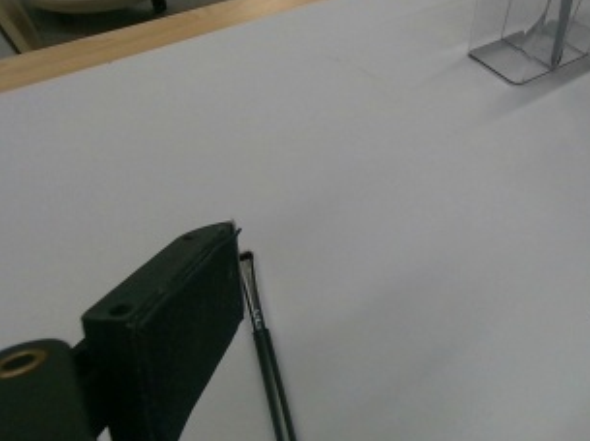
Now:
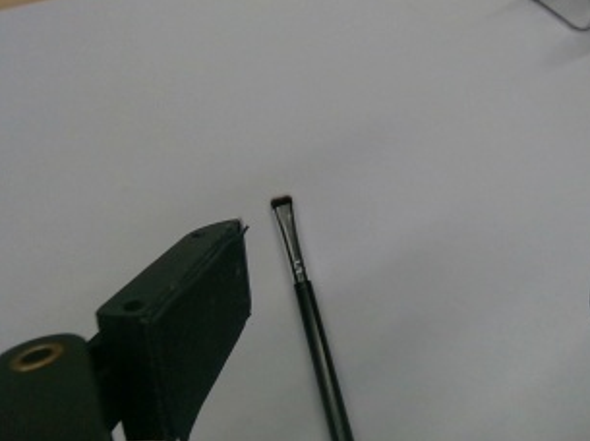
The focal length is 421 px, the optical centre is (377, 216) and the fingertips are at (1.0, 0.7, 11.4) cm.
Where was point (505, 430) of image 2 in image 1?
out of view
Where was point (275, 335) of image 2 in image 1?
[236, 385]
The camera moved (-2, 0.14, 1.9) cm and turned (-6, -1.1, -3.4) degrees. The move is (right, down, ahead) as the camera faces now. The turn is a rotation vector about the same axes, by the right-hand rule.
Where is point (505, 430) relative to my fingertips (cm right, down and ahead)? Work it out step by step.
Match in image 1: out of view, so can't triangulate
Depth by eye: about 15.0 cm
Right of the camera = (x - centre x) * depth / focal length = (505 - 377) * 15.0 / 421 = 4.6 cm
Down from the camera = (y - centre y) * depth / focal length = (430 - 216) * 15.0 / 421 = 7.6 cm
Offset = (right, down, depth) - fingertips = (4.6, 7.6, 15.0) - (1.0, 0.7, 11.4) = (3.6, 6.9, 3.6) cm
Between the fingers? no
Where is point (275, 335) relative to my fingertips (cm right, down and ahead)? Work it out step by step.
Match in image 1: (236, 385)
Lens distortion: small
With the camera's turn undone = (236, 385) rotated by (6, 1.1, 3.4) degrees = (241, 327)
Disparity in x = 241 - 275 = -34 px
Pixels from centre = 241 - 377 = -136 px
Depth = (focal length * move right - pixels from centre * move ahead) / disparity = (421 * (-2) - (-136) * 1.9) / (-34) = (-842 - (-258.4)) / (-34) = -583.6 / (-34) = 17.2 cm
Right of the camera = (x - centre x) * depth / focal length = (275 - 377) * 17.2 / 421 = -4.2 cm
Down from the camera = (y - centre y) * depth / focal length = (335 - 216) * 17.2 / 421 = 4.9 cm
Offset = (right, down, depth) - fingertips = (-4.2, 4.9, 17.2) - (1.0, 0.7, 11.4) = (-5.2, 4.2, 5.8) cm
Between the fingers? no
